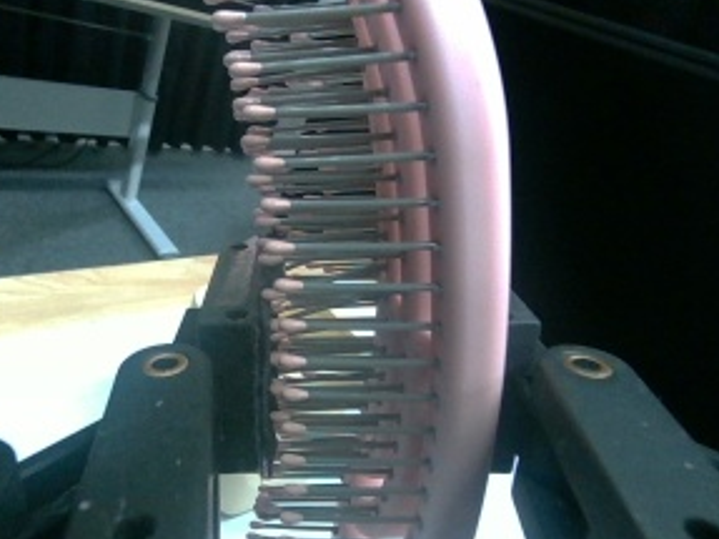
How far is the surface at column 710, row 354 from me, looking through this camera?
=> 1.063 metres
How far is the surface at column 522, row 28 from me, looking through this camera?
=> 1.261 metres
How far is the surface at column 702, row 530 from me, looking through this camera?
=> 0.055 metres
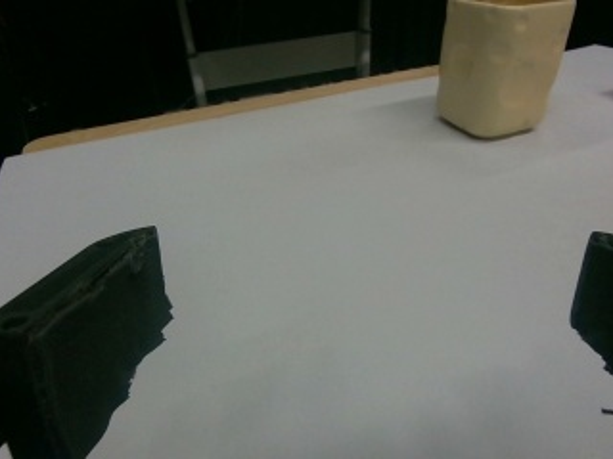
How far is the surface at column 384, row 167 from me, looking through this camera?
=> 0.344 metres
How far is the surface at column 274, row 44 from me, looking through this camera?
=> 1.755 metres
How far is the surface at column 113, row 341 from me, looking through this camera?
=> 0.074 metres
